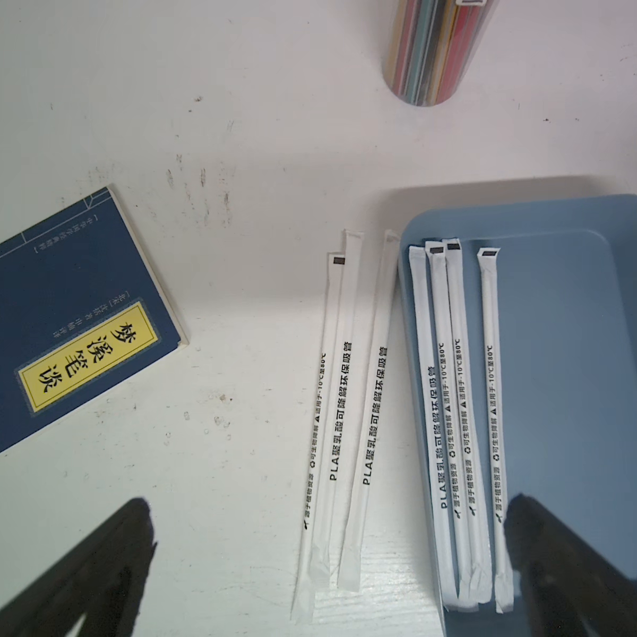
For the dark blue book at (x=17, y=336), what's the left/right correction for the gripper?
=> left by 22.4 cm
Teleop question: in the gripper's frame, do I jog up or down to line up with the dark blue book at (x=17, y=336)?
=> down
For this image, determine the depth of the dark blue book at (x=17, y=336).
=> 24.9 cm
